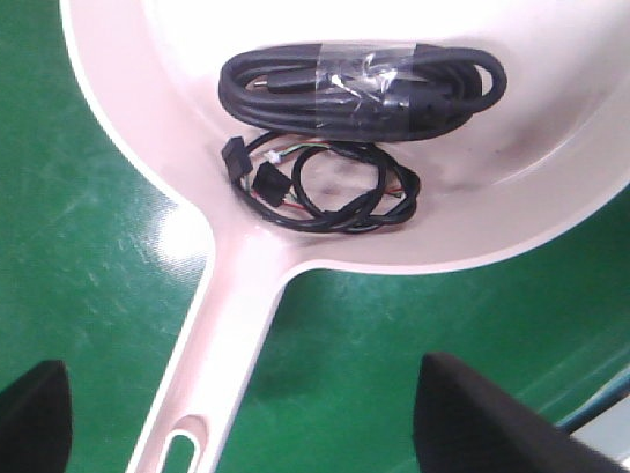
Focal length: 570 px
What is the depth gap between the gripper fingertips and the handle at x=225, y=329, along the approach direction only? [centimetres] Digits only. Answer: 8.0
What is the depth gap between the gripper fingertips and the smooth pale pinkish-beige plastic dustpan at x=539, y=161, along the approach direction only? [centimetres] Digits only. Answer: 10.9
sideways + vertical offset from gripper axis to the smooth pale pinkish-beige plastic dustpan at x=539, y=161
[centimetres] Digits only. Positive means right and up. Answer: (11.2, 2.5)
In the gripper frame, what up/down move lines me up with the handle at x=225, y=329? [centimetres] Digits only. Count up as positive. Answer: -2.9
